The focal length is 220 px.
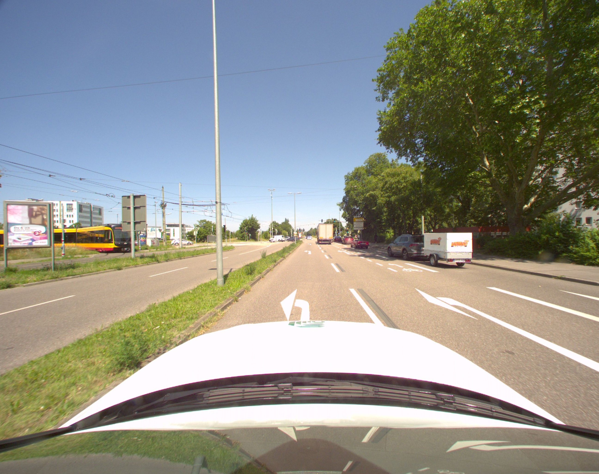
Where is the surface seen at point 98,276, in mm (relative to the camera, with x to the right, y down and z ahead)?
(-9327, 1831, 10197)

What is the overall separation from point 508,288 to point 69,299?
480 inches

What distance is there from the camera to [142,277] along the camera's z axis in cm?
947

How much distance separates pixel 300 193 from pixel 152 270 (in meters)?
29.1

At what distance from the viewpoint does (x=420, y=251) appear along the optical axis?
13160 mm

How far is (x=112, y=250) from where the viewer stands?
2564cm

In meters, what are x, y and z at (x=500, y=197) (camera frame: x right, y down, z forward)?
(15.15, -2.87, 17.25)

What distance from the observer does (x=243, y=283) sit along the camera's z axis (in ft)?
22.1

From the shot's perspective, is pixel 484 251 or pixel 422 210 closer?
pixel 484 251

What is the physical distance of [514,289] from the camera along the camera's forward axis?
6274 millimetres

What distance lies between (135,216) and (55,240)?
206 inches

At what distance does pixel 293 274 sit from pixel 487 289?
6.26 metres

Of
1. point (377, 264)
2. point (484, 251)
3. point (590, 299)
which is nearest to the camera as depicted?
point (590, 299)

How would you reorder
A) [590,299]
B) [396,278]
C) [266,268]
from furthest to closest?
[266,268] → [396,278] → [590,299]

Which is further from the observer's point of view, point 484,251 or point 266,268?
point 484,251

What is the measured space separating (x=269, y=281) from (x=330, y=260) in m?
7.51

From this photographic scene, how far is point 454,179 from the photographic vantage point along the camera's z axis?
18682 millimetres

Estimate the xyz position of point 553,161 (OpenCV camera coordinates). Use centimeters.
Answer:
(1703, -497, 1529)

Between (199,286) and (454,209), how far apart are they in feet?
181

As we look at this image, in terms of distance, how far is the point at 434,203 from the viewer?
28562 mm

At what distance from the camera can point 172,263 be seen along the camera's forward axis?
1514 centimetres

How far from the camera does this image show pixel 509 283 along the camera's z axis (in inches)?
279

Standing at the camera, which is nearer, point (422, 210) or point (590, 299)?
point (590, 299)
